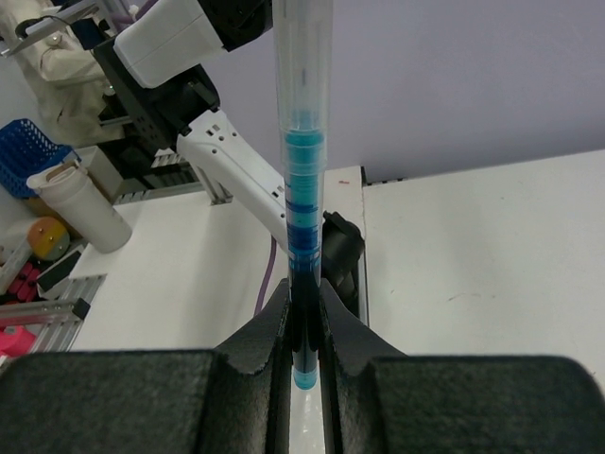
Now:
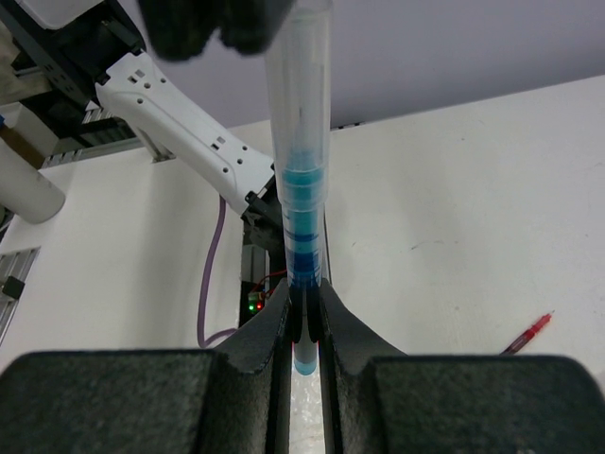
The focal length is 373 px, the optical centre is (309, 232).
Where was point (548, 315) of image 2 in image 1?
hidden
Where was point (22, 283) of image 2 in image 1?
[88, 305]
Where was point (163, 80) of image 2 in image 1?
[234, 134]
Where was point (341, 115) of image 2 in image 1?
[386, 170]
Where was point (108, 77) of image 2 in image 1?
[190, 129]
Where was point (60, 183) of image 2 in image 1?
[129, 218]
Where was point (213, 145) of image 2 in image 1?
[273, 193]
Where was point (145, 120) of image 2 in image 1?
[215, 167]
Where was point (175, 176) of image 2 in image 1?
[230, 218]
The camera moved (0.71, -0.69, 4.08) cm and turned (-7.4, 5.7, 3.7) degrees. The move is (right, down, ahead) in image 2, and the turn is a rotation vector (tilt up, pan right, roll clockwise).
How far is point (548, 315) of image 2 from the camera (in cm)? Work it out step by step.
In image 1: hidden, so can't triangulate
Depth by eye ≈ 41.2 cm
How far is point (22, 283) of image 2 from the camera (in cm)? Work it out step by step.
In image 1: (88, 305)
Lens distortion: small
Without the rotation = (88, 305) rotated by (7.4, -5.7, -3.7) degrees = (44, 275)
Parallax in x = 44 − 22 = 22 px
Pixels from centre = 44 − 309 = -265 px
Depth = (focal length × move right − pixels from centre × move ahead) ÷ parallax = (373 × 0.71 − (-265) × 4.08) ÷ 22 = (264.83 − (-1081.2)) ÷ 22 = 1346.03 ÷ 22 = 61.2 cm
